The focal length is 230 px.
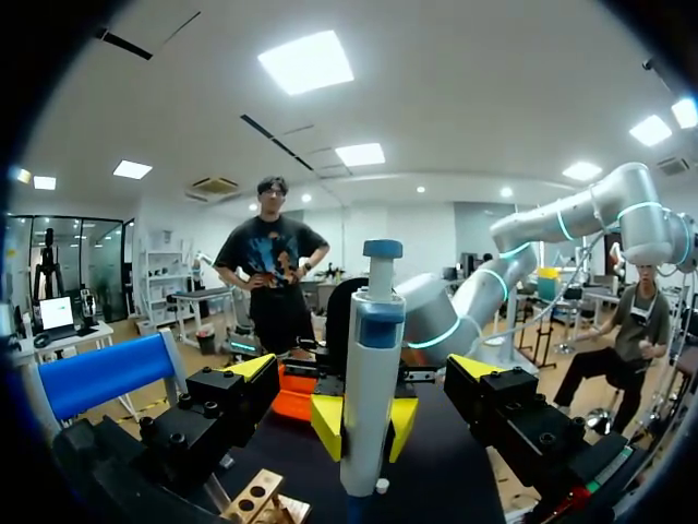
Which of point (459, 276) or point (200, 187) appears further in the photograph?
point (459, 276)

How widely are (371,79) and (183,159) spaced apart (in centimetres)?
261.7

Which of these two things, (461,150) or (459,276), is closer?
(461,150)

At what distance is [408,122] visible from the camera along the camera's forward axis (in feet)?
6.856

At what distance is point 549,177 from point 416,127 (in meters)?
2.847

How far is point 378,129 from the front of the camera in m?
2.264

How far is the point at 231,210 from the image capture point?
4.867 meters

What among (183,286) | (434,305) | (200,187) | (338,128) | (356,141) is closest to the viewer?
(434,305)

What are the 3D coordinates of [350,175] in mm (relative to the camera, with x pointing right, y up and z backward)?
(-160, 1669, -3699)

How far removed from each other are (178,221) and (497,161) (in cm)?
598.6

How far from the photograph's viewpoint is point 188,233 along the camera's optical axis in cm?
395.0

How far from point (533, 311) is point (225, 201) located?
659.7 cm

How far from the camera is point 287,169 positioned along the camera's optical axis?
10.748ft

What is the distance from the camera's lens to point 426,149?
2.698 meters

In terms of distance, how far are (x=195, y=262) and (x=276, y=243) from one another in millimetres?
1931

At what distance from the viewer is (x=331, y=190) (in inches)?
167.05

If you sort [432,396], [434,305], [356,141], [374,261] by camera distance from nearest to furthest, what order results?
[374,261] → [434,305] → [432,396] → [356,141]

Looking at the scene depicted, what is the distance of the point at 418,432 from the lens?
0.414 m

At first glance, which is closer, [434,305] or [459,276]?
[434,305]

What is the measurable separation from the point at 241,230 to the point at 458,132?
8.246 ft

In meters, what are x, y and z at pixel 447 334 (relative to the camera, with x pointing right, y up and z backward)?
(0.141, -0.099, -0.346)

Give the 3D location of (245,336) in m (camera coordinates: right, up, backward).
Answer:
(-1.325, -0.737, -2.393)

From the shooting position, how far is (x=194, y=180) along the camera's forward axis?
2.964 m
